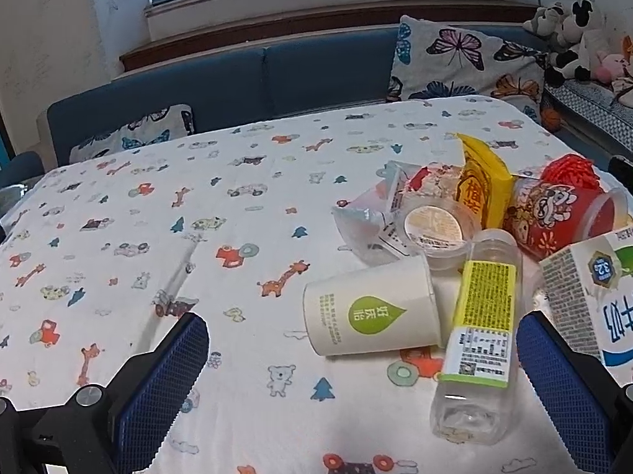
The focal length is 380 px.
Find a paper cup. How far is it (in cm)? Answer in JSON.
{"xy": [382, 308], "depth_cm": 22.4}
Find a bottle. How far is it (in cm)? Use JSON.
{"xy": [475, 389], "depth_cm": 17.4}
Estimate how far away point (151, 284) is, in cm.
33.8
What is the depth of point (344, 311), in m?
0.230
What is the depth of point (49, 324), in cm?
28.6
